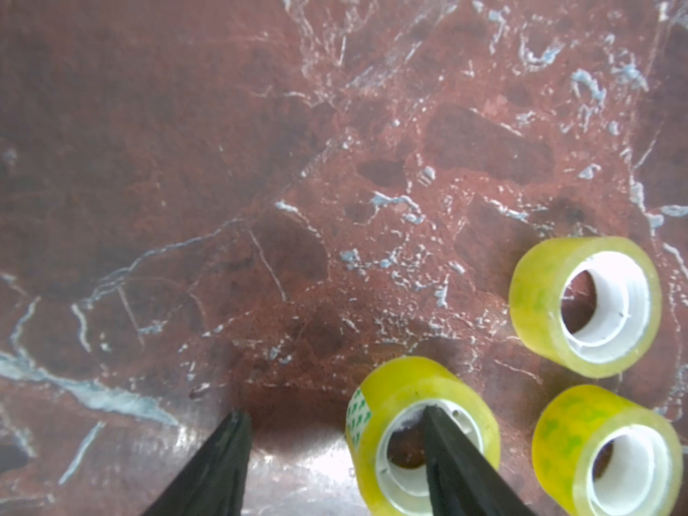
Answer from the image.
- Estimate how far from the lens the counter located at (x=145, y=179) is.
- About 9.0 cm.
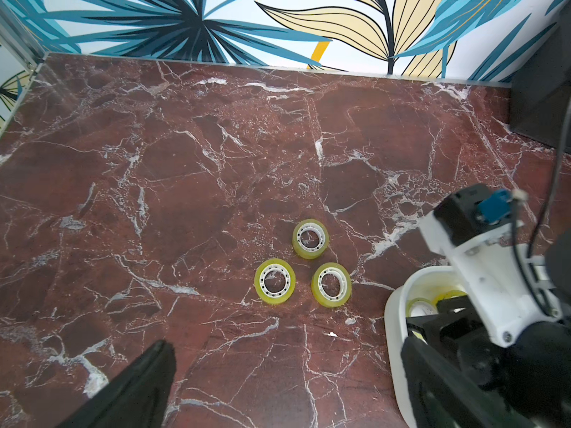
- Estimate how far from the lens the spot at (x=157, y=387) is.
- About 8.5 cm.
